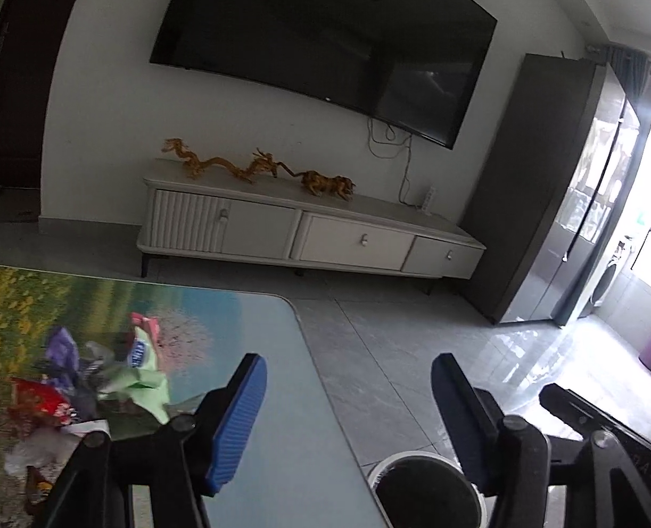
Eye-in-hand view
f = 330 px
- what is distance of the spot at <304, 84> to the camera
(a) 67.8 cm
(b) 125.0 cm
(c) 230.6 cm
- b
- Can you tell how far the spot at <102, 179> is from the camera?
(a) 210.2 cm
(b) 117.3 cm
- b
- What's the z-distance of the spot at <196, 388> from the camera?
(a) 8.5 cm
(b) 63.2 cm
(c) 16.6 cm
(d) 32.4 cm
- d
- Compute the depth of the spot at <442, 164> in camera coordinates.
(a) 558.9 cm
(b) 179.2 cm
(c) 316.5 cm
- b
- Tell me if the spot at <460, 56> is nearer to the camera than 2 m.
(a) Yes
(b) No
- a
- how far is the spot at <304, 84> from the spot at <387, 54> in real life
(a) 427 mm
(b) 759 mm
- a
